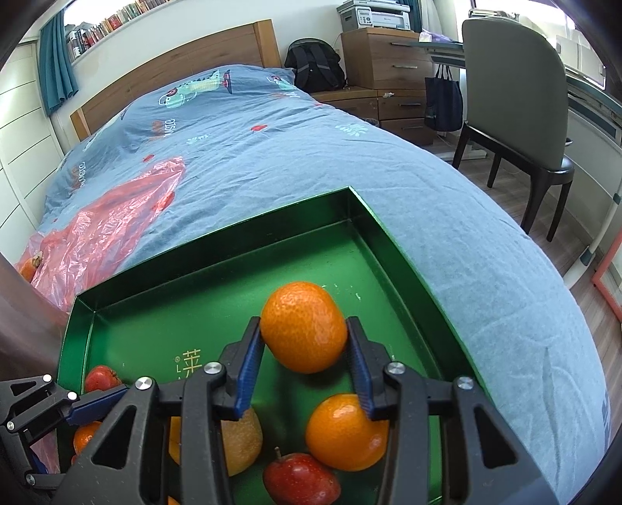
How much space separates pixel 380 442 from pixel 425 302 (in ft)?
0.243

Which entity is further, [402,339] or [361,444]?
[402,339]

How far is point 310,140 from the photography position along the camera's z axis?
1.180ft

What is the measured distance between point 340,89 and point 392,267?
1.485 metres

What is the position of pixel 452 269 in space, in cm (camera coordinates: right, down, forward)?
(10.2, 0.6, 14.2)

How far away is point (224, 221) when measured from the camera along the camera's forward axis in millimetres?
235

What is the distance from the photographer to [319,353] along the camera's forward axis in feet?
0.315

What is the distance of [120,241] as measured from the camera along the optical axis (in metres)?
0.236

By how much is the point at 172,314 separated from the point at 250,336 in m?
0.106

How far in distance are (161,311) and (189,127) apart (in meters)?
0.836

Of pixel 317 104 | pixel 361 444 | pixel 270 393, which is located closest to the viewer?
pixel 361 444

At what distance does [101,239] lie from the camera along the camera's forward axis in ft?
0.876

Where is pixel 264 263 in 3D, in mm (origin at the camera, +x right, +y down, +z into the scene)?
(-30, 2, 184)

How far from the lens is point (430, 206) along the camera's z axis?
19.0cm

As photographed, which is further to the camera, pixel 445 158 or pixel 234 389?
pixel 445 158

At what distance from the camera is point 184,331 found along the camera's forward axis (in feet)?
0.513

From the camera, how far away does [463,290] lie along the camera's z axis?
129mm
